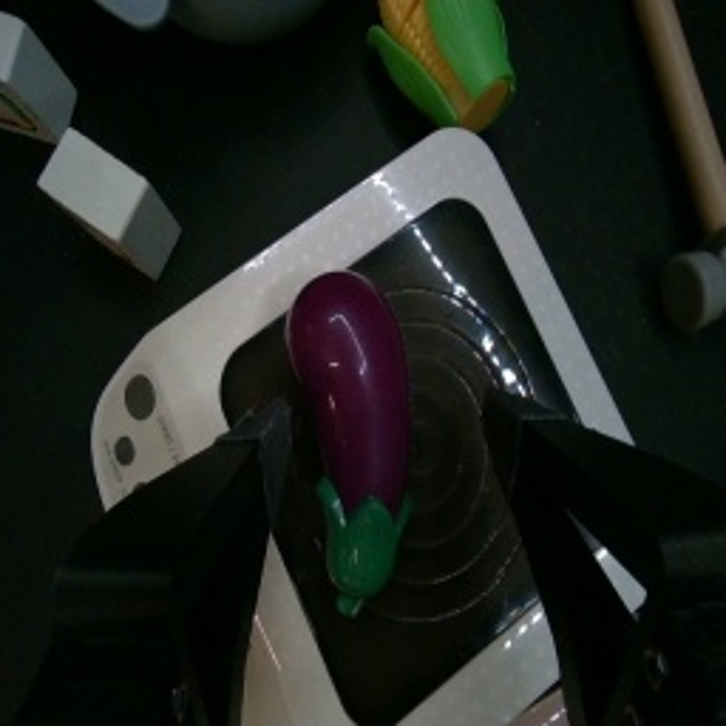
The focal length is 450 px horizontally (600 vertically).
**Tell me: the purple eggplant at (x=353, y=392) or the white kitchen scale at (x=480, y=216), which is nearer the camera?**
the purple eggplant

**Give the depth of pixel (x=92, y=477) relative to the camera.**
about 170 millimetres

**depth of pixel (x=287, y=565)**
about 150 millimetres

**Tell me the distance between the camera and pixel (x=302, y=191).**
about 192 millimetres

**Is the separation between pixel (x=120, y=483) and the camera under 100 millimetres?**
nope

